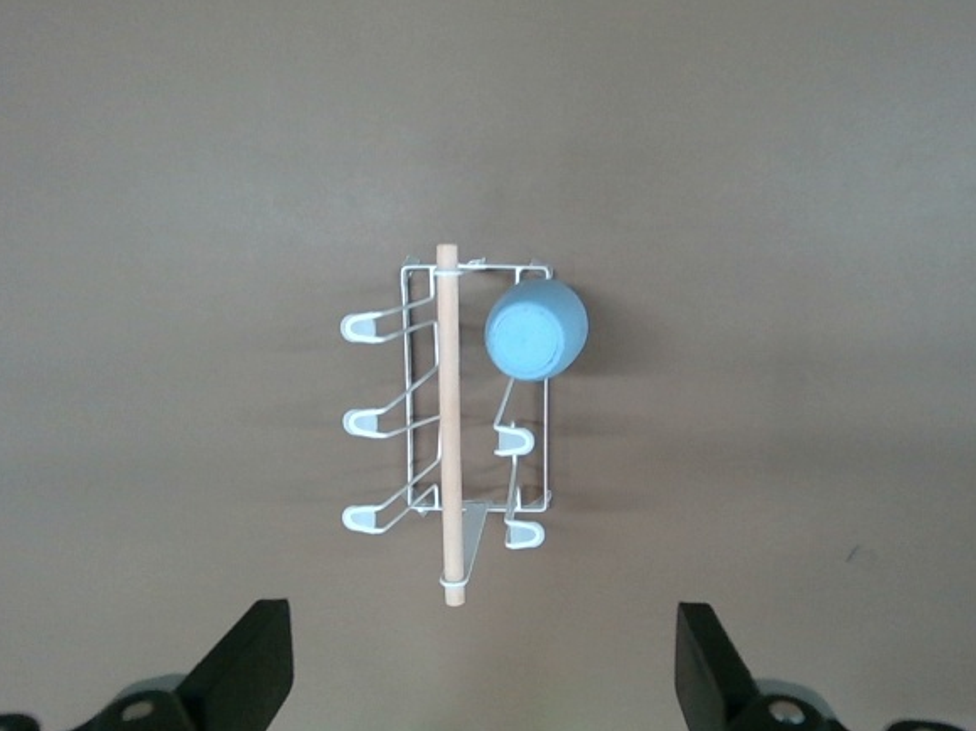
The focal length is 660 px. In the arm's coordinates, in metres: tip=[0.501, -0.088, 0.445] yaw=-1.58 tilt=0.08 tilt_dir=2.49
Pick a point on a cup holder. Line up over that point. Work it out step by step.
Cup holder: pixel (363, 421)
Where the gripper would land: (536, 389)
Gap right in the picture ≈ -0.118 m
Gap up in the picture ≈ -0.001 m
Picture right, in the arm's axes = (cos(yaw), sin(yaw)) = (cos(-1.58), sin(-1.58)) = (-0.009, -1.000)
Picture up, in the arm's axes = (-sin(yaw), cos(yaw)) = (1.000, -0.009)
Move = gap right * picture right + gap up * picture up = -0.118 * (-0.009, -1.000) + (-0.001) * (1.000, -0.009) = (0.000, 0.118) m
Target = tip + move = (0.501, -0.088) + (0.000, 0.118) = (0.501, 0.030) m
Length of the move = sqrt(0.000^2 + 0.118^2) = 0.118 m
Lined up to begin with (within 0.02 m)? 0.118 >= 0.02, so no
